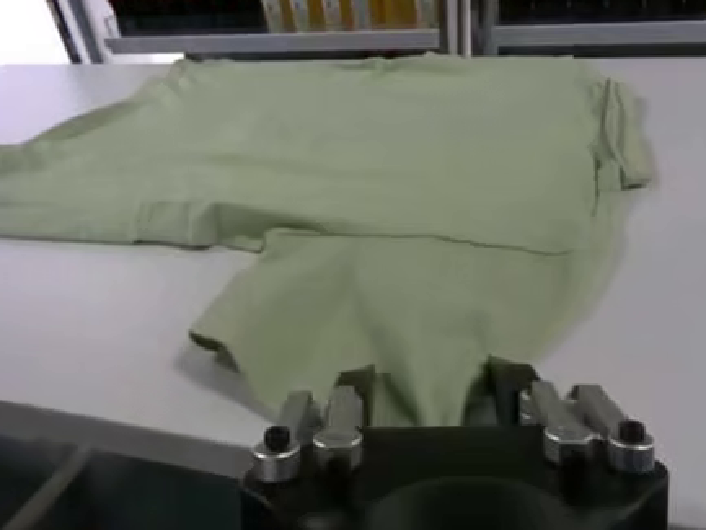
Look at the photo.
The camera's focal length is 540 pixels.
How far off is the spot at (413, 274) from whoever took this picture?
30.2 centimeters.
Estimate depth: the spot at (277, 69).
70.8 centimeters.
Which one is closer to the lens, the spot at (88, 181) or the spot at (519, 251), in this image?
The spot at (519, 251).
